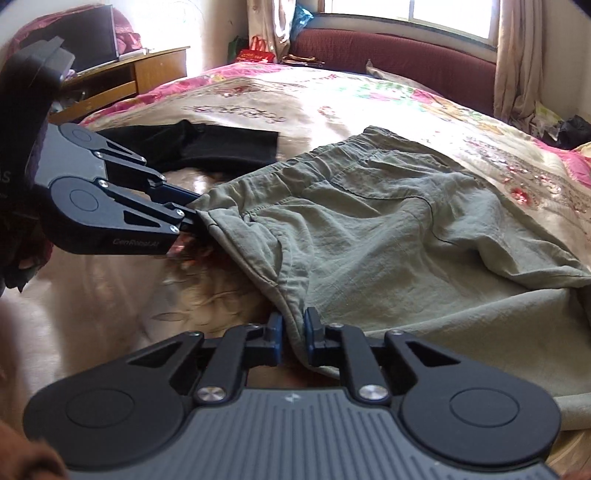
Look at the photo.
**Question:** How far is the pants at pixel [388, 229] from where the picture was taken?
**Answer:** ~0.194 meters.

**Question:** Camera distance of the wooden desk at pixel [147, 70]?
**Answer:** ~1.033 meters.

**Question:** how far away is the pants at pixel [388, 229] from the wooden desk at pixel [147, 70]
**Answer:** ~1.468 meters.

**Question:** Say whether pixel [421, 322] is located less than 0.06 meters from the camera that shot this.
**Answer:** No.

**Question:** What depth would a depth sensor at the camera report for pixel [88, 98]?
**Answer:** ~0.908 meters.

